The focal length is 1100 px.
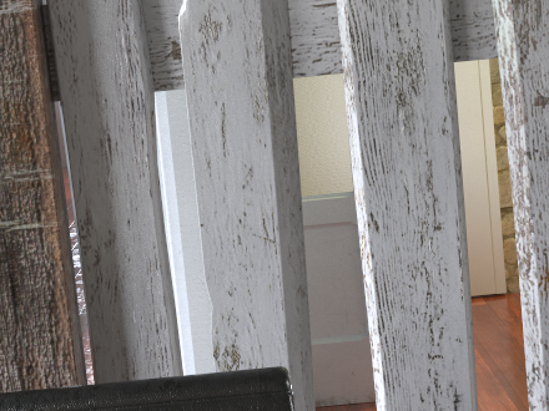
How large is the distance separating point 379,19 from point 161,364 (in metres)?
0.50

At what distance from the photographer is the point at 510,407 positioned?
3.68 meters

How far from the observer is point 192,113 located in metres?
1.33

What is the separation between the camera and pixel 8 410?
1.05 m

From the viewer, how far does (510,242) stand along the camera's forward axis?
4974 mm

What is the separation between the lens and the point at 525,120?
1342mm

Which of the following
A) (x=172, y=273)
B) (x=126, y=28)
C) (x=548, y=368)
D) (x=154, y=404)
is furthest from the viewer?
(x=172, y=273)

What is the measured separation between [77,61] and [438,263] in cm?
50

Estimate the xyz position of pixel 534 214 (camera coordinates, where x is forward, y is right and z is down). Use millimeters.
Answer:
(1363, 317, 11)

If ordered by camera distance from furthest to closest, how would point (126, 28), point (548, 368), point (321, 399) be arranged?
point (321, 399), point (548, 368), point (126, 28)

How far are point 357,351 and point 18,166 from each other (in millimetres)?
2642

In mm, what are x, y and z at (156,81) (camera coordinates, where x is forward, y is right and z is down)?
(1340, -144, -152)

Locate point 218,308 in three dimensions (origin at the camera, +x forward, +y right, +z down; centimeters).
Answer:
(137, -7, 13)

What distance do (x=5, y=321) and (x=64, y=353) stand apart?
0.26 feet

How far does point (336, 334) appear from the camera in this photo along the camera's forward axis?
382cm

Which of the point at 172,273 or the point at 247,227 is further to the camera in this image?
the point at 172,273

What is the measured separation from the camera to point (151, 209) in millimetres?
1347

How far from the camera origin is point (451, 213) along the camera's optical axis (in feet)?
4.47

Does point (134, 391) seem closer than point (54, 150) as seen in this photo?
Yes

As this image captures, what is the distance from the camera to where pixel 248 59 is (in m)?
1.32

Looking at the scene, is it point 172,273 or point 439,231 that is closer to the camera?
point 439,231

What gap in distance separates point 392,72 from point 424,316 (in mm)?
305

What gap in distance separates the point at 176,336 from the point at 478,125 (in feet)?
12.0
